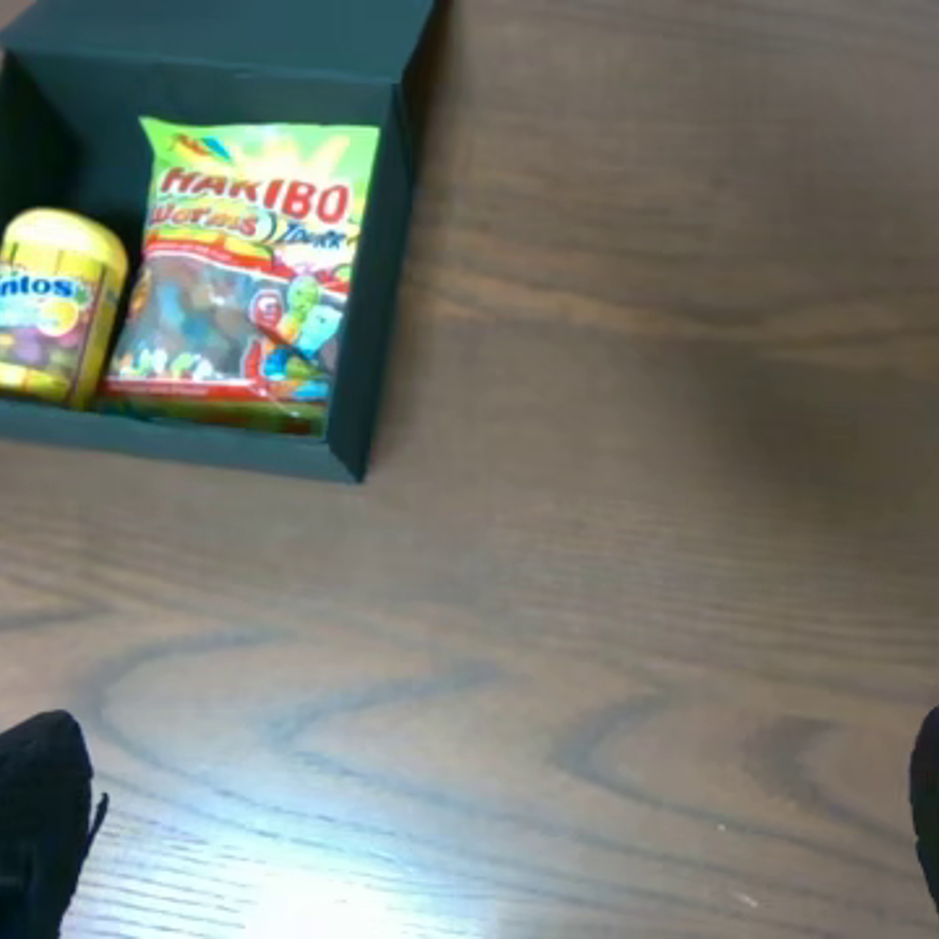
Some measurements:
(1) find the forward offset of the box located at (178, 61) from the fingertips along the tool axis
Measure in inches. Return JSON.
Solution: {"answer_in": 15}
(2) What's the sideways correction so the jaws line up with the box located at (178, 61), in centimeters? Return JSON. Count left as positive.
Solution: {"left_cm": 15}
